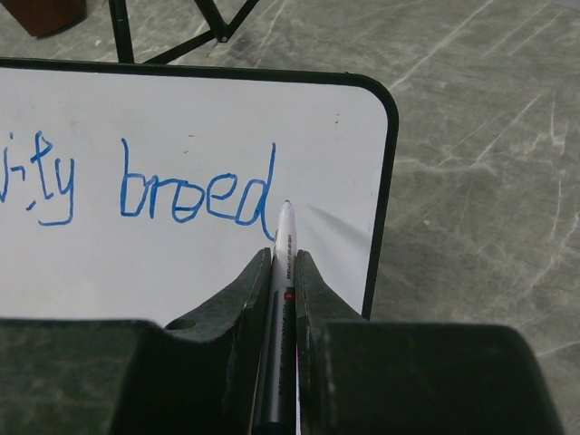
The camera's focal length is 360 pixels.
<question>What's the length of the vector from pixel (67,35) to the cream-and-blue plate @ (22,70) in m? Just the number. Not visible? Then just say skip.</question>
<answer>skip</answer>
<question>Give a pixel on the whiteboard, and its distance along the optical axis in m. Not visible? Then just say skip.</question>
<answer>(181,109), 0.206 meters</answer>
<question>How far would I have to move to get from pixel (178,149) to pixel (45,250) in a straight line in m? Just the number.</question>
<answer>0.133</answer>
<question>Find out if pixel (452,143) is farther than 0.7 meters from the camera</question>
<answer>no</answer>
<question>Give a pixel on a marker, and its distance along the optical axis in m. Not visible? Then just say skip.</question>
<answer>(286,228), 0.161 meters</answer>
